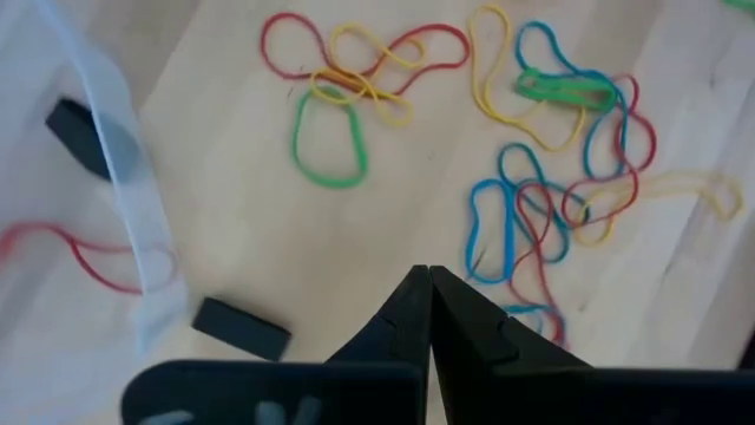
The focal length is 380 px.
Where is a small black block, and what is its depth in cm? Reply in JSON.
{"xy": [248, 332], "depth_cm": 23.4}
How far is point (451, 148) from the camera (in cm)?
26.1
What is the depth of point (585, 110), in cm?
27.5
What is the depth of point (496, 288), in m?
0.27
